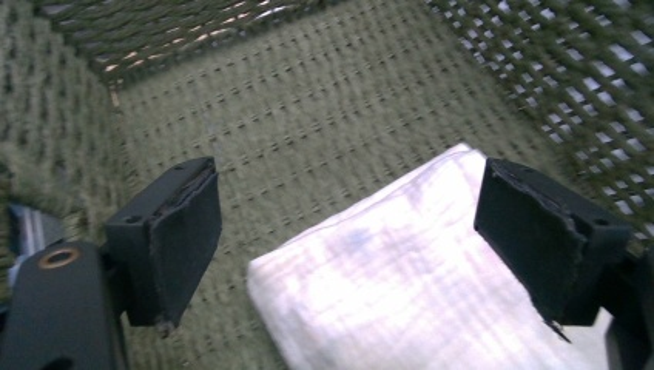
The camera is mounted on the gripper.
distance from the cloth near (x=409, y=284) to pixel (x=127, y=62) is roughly 25 centimetres
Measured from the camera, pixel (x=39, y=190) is 13 centimetres away.
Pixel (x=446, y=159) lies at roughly 17 centimetres from the camera.
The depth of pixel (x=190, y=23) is 24 centimetres.
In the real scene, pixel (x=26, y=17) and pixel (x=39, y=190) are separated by 11 centimetres, point to point.
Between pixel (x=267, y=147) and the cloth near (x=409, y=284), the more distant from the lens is pixel (x=267, y=147).
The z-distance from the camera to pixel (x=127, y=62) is 25 centimetres.
